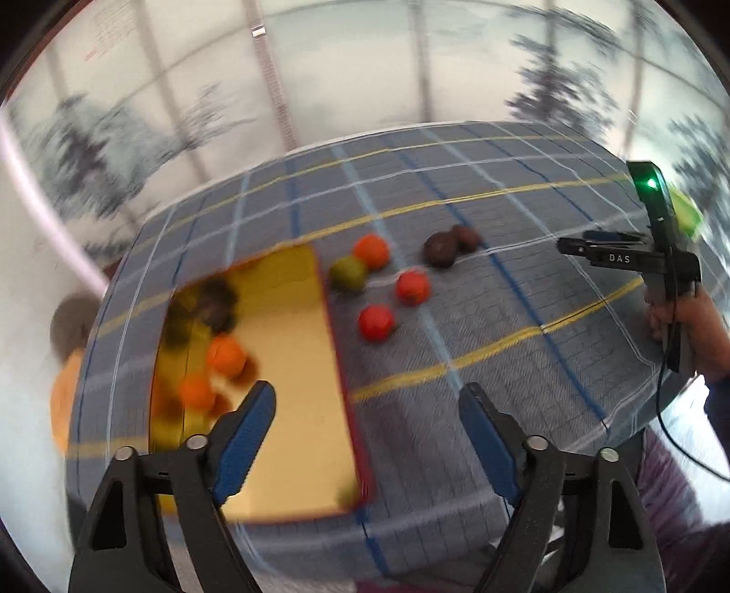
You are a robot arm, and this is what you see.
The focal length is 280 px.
**If I'm looking through this camera, how far away is the spot at (336, 543)? Use centimetres.**
15.2 cm

**Which is farther from the spot the photo was taken from, the loose fruits at (375, 322) or the spot at (461, 217)?**
the spot at (461, 217)

**In terms of distance to the camera, which is greater: the red toffee tin at (292, 383) or the spot at (254, 266)?**
the spot at (254, 266)

**Estimate depth: the spot at (223, 200). Use centimetres.**
48.3 cm

**distance the red toffee tin at (292, 383) and the spot at (336, 543)
Use centimetres.**
14.3 cm

**Based on this photo, what's the distance between the spot at (344, 187) and the loose fruits at (375, 322)? Use centimetres.**
28.1 cm

